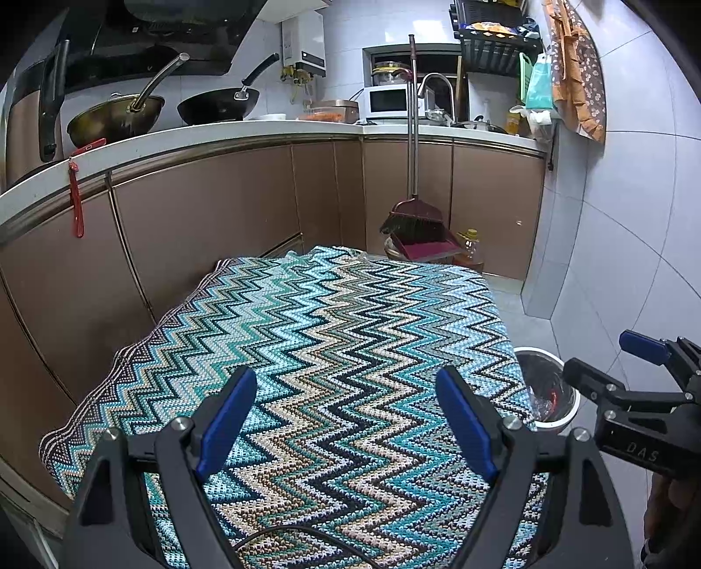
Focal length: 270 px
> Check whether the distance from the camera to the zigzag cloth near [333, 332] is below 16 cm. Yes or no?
No
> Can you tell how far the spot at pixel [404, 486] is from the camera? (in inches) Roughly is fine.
7 in
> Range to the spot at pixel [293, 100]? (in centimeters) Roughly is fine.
142 cm
